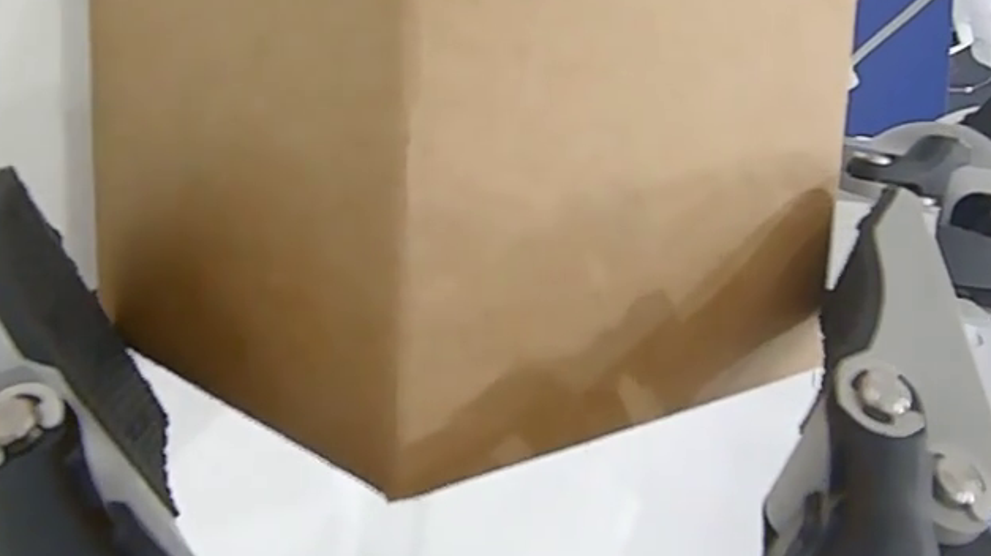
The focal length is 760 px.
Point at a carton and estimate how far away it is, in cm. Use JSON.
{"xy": [452, 89], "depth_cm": 8.4}
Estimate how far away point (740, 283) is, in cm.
11.9
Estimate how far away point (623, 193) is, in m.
0.102
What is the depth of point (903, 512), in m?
0.074
